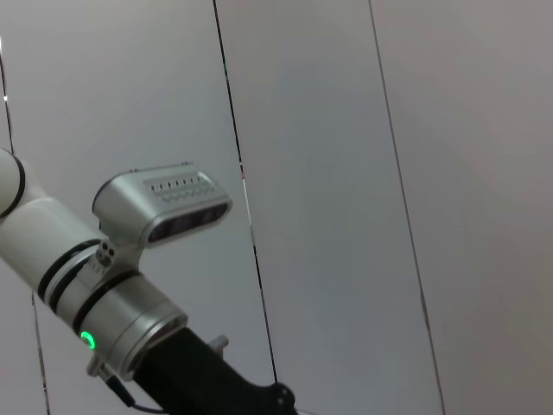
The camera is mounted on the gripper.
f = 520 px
Which sits further from the lens, pixel column 201, row 84 or pixel column 301, row 98?
Pixel column 201, row 84.
Which sits closer to the camera, pixel column 282, row 222 or pixel column 4, row 330, in this frame?
Pixel column 4, row 330.
Report the point-to-point distance between pixel column 201, row 84 and pixel column 511, row 15. No need to be exact. Write numbers in words.
Sixty-one centimetres.
How far does the camera sit from pixel column 364, row 84? No need to be exact. Write numbers in words.
Seventy-eight centimetres.
How far is pixel column 511, row 15 from where the picture was taken? No need to be exact. Write numbers in words.
Fifty-nine centimetres.
Is it more than 200 centimetres from the camera to pixel column 167, row 148? Return a boolean.
False
Pixel column 282, row 222 and pixel column 301, row 98: distance? No need to be exact. Write numbers in words.
Twenty-three centimetres.
